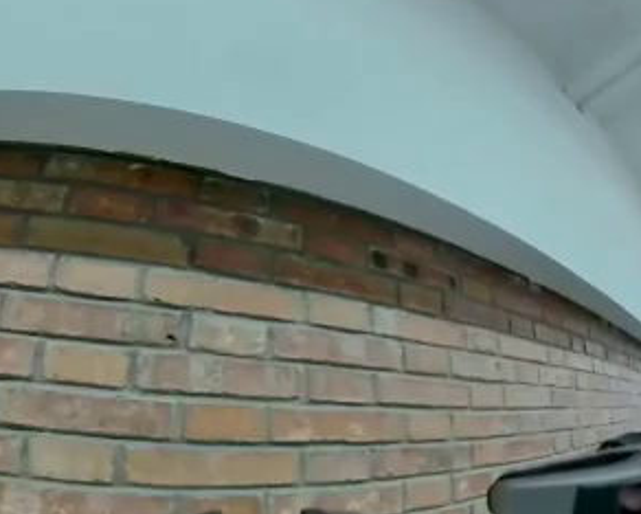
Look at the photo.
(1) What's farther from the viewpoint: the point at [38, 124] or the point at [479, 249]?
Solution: the point at [479, 249]
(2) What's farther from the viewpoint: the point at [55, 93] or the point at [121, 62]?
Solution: the point at [121, 62]
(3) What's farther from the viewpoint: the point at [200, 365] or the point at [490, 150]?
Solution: the point at [490, 150]
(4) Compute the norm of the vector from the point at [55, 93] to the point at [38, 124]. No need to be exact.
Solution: 6 cm
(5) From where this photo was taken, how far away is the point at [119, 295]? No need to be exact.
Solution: 37 cm
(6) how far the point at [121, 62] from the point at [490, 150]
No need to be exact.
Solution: 69 cm
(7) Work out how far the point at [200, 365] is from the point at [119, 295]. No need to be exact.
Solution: 14 cm
